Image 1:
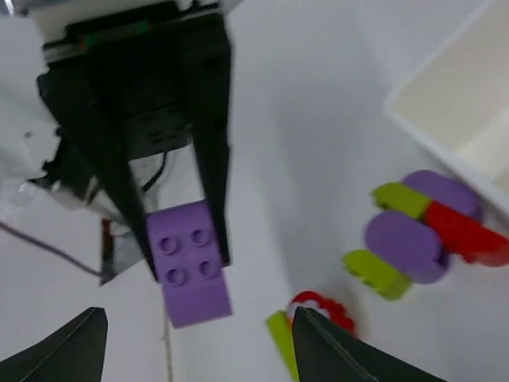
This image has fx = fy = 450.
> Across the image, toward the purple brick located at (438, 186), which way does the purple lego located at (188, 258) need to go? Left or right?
Right
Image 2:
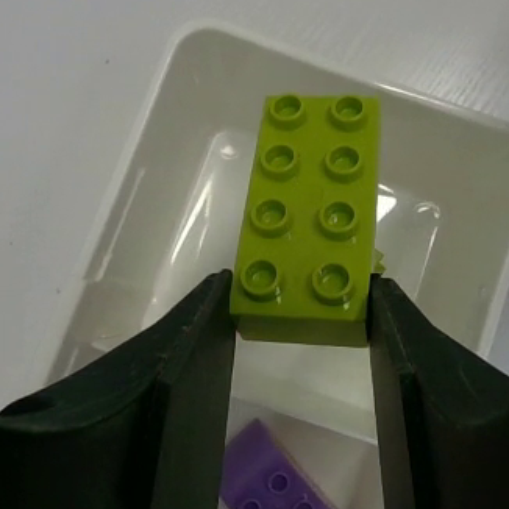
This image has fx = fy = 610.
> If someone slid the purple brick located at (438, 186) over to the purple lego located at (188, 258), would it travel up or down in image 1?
Down
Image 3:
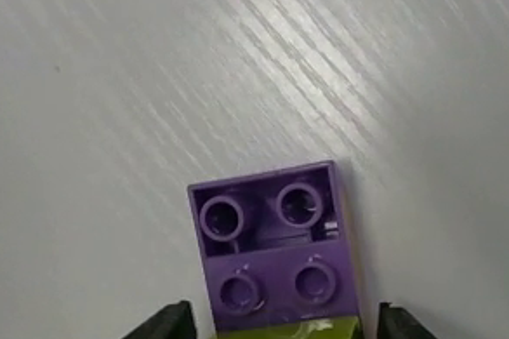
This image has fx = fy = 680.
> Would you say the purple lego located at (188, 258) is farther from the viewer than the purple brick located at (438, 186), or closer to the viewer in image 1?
Closer
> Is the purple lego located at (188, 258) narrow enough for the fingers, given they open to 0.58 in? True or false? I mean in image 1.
False
